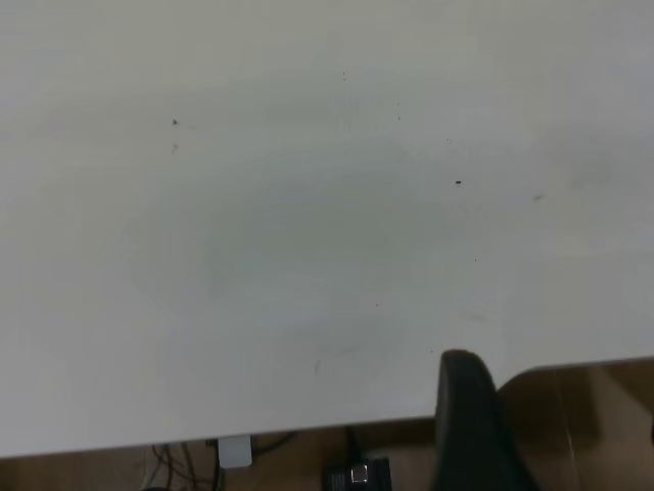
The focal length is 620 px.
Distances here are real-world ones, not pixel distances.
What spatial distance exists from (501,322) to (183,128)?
0.267 meters

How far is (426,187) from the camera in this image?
44.8cm

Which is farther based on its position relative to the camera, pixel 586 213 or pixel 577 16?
pixel 577 16

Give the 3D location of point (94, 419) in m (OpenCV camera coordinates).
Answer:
(-0.152, 0.106, 0.401)

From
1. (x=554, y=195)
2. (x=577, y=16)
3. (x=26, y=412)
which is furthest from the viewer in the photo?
(x=577, y=16)

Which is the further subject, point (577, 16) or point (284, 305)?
point (577, 16)

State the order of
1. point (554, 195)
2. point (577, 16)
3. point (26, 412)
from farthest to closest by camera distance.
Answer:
point (577, 16)
point (554, 195)
point (26, 412)

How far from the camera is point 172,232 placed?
0.440 meters

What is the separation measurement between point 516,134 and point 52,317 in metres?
0.348

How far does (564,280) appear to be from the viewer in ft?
1.395

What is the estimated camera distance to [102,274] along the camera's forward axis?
431mm

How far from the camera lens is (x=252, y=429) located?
0.399 m

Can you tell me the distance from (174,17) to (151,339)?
25.4 cm

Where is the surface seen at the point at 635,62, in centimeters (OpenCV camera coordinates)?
(22.7, -14.3, 47.7)

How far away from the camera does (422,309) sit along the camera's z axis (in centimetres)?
42.0

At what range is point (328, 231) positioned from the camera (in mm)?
438

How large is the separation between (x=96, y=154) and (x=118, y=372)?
16.1 centimetres

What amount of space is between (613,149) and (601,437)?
78.8 centimetres

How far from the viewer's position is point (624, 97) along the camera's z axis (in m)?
0.468

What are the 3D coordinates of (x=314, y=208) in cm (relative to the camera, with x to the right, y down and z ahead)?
(-1.4, -3.2, 44.4)

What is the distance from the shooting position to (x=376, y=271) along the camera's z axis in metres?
0.429

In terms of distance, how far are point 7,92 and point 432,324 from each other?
0.360 meters

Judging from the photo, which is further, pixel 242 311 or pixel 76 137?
pixel 76 137
